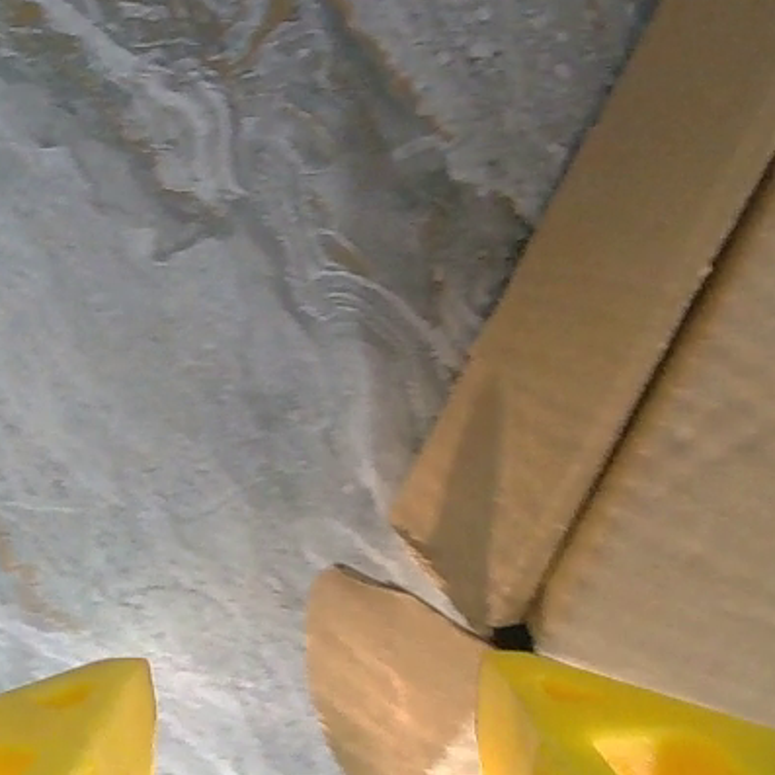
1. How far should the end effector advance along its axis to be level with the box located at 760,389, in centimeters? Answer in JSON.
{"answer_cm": 7.1}
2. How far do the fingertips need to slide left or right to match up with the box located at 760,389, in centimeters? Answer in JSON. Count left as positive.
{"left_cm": -9.0}
